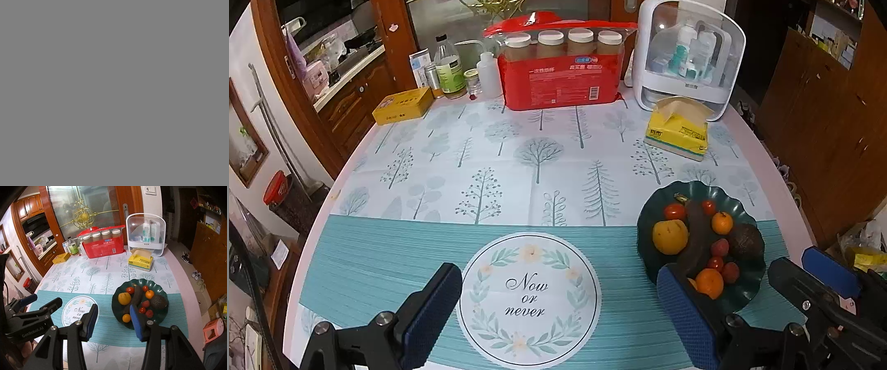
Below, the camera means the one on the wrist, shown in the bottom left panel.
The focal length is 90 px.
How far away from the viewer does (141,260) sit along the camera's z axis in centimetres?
45.1

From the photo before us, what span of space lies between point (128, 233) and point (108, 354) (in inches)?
24.79

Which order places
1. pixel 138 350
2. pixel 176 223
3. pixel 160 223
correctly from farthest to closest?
pixel 176 223 → pixel 160 223 → pixel 138 350

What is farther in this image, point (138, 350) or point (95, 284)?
point (95, 284)

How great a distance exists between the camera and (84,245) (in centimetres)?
53.7

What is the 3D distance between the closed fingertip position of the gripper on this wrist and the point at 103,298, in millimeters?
276

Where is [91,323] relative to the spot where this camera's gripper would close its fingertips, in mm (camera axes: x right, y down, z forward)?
(-25, 6, -47)

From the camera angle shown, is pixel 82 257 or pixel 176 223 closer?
pixel 82 257

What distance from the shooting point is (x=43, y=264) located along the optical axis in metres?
1.186

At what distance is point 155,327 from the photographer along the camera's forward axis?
6.7cm

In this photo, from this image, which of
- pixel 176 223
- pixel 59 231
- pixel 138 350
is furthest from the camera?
pixel 176 223

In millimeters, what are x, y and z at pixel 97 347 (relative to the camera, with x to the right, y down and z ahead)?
(-63, 241, 258)

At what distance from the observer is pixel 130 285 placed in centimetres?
40.3

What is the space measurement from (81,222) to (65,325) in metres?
0.789

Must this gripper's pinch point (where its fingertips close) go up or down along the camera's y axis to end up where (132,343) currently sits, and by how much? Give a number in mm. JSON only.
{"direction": "down", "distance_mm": 179}

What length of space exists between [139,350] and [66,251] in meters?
0.979

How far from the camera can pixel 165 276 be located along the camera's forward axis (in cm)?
42.4

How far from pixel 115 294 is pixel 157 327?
307 millimetres

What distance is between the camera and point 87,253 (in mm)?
611

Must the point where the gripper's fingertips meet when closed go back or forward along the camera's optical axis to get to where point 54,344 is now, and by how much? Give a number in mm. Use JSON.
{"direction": "back", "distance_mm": 85}

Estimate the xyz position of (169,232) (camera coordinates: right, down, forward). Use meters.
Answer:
(1.937, -1.774, 2.162)

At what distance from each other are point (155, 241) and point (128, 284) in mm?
342

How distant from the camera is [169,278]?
407 millimetres

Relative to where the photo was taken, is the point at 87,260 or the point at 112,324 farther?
the point at 87,260

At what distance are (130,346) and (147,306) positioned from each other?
16.6 cm

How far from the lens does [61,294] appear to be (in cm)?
45.8

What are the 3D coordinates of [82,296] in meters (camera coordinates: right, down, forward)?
(-0.160, 0.068, 0.424)
